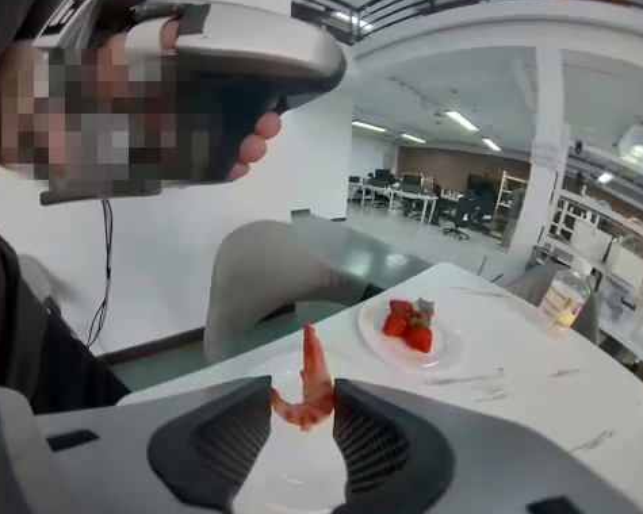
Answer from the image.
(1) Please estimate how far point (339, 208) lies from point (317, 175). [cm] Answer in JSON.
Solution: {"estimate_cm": 96.0}
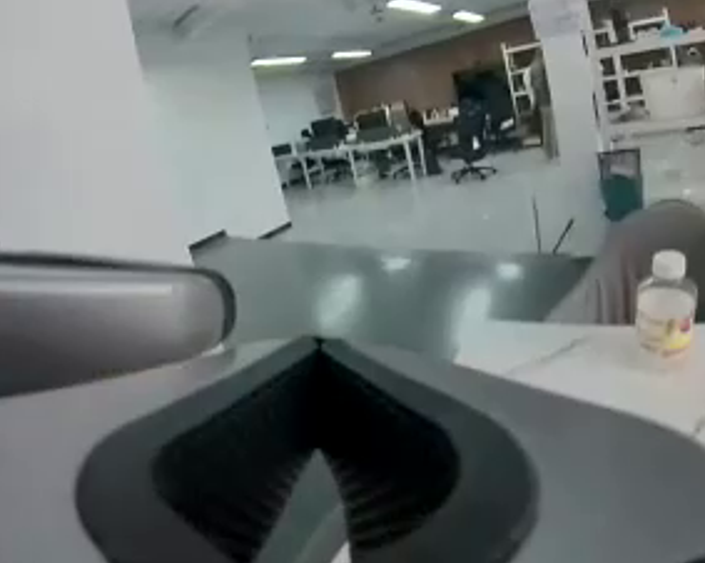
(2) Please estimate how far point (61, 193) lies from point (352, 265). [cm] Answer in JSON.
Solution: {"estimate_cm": 244.4}
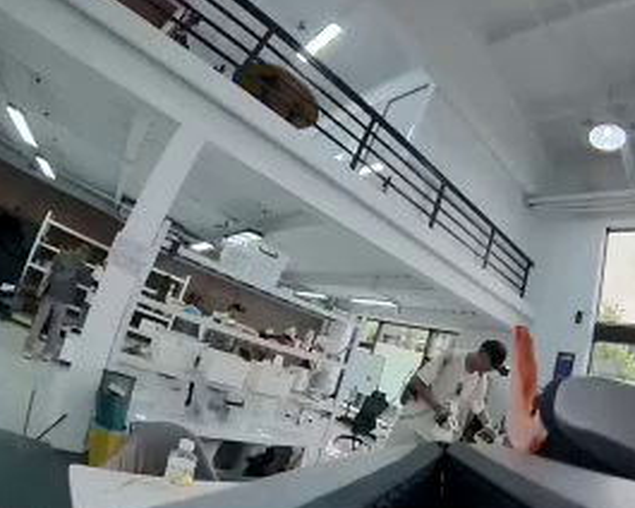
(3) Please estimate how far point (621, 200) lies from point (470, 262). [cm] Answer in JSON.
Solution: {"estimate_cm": 280.0}
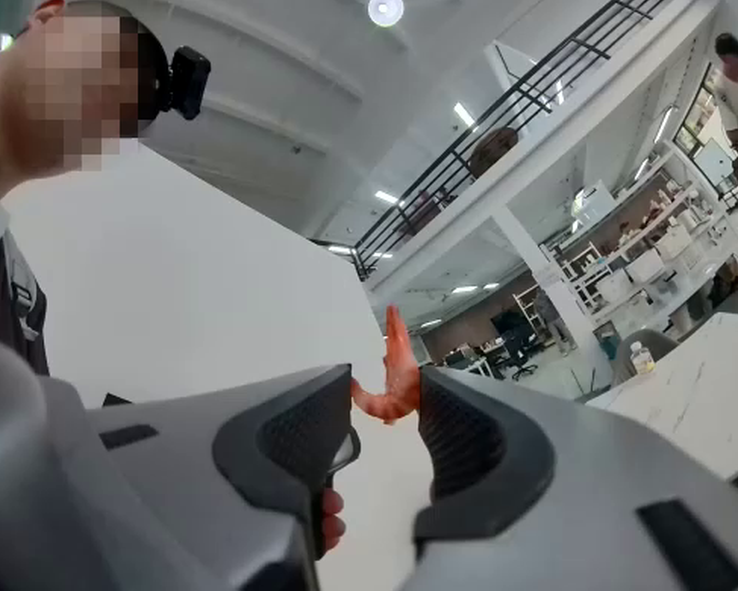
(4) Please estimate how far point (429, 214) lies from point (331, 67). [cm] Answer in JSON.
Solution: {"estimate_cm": 299.9}
